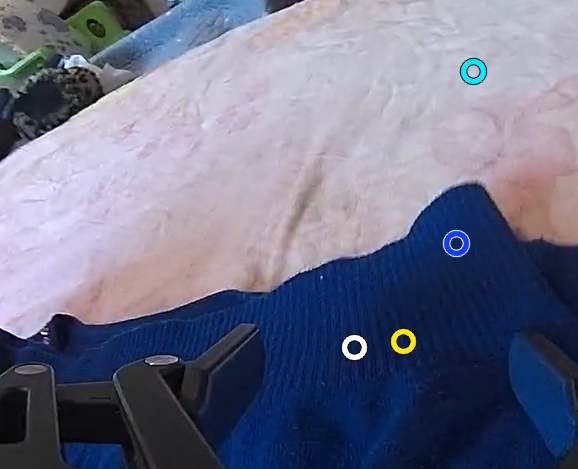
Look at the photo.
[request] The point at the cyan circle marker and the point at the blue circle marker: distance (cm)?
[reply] That's roughly 14.6 centimeters.
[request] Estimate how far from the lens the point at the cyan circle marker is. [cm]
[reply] Estimated at 29.7 centimeters.
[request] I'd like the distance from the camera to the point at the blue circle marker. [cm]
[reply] It's roughly 18.9 centimeters from the lens.
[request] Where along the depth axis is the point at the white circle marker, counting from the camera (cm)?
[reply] I'd say 18.6 centimeters.
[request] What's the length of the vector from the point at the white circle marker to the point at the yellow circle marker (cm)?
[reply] My estimate is 1.8 centimeters.
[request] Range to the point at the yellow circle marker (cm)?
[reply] I'd estimate 17.4 centimeters.
